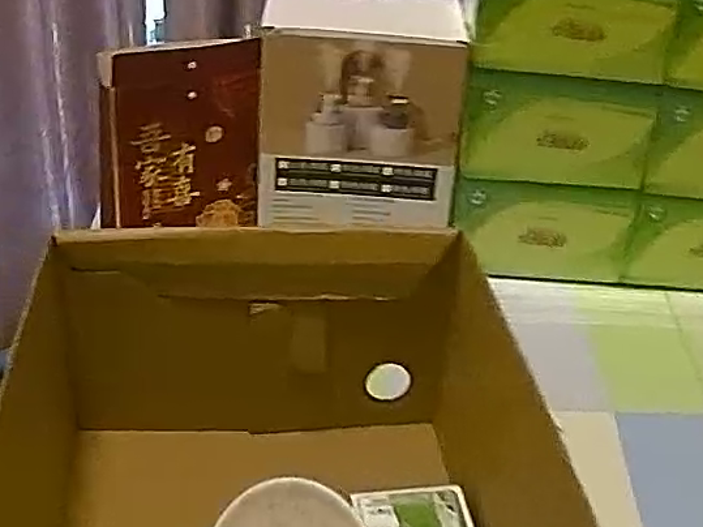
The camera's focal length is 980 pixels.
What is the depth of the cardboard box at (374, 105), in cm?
63.7
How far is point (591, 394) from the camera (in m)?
0.599
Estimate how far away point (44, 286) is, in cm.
44.6
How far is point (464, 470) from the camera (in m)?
0.492
